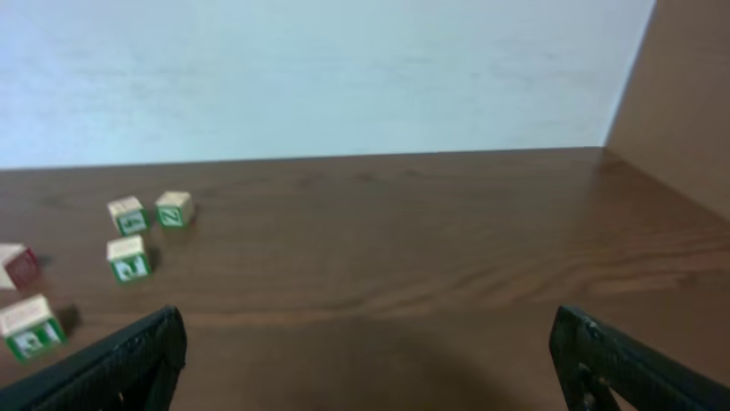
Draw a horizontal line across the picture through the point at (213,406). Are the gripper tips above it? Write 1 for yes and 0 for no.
1.

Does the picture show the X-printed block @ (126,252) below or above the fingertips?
In the picture, the X-printed block @ (126,252) is above the fingertips.

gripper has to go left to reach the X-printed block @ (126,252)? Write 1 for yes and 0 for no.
1

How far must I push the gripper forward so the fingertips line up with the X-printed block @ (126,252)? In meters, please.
0.23 m along the approach axis.

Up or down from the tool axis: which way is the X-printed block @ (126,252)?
Shift down.

